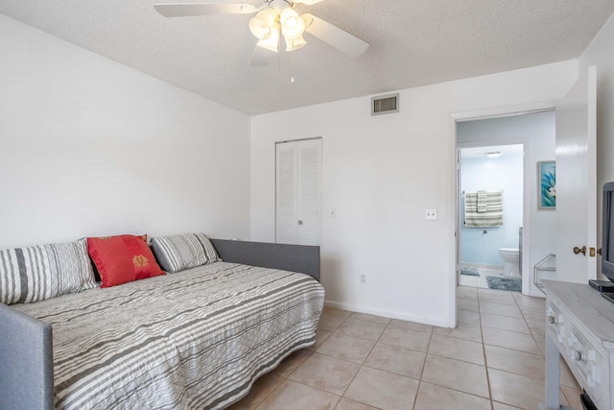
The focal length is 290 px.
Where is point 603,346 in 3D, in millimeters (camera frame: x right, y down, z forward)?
(903, 429, 889)

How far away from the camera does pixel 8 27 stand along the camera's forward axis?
189 cm

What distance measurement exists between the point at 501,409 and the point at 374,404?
72cm

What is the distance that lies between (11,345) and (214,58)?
221 cm

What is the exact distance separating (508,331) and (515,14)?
263cm

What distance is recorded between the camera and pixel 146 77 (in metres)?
2.71

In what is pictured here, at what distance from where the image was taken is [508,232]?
5664 mm

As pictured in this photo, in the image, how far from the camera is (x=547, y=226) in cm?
382

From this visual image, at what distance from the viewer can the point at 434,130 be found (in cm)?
294

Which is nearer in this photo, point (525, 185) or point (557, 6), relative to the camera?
point (557, 6)

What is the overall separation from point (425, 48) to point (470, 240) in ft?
15.9

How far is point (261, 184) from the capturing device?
400 cm

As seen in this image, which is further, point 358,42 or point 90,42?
point 90,42

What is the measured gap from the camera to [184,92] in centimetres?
309

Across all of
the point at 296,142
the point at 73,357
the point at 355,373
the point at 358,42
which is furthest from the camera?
the point at 296,142

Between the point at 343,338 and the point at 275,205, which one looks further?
the point at 275,205

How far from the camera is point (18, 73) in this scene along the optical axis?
1.93 m

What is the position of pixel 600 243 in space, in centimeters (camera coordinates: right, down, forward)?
(199, 26, 199)

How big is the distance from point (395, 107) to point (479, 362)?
2.42 m

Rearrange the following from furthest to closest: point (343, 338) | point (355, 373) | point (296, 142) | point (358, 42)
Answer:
point (296, 142) > point (343, 338) > point (355, 373) > point (358, 42)

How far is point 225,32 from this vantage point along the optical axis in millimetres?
2037

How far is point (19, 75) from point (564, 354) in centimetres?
345

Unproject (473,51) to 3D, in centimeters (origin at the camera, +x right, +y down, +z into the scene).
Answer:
(130, -120, 229)
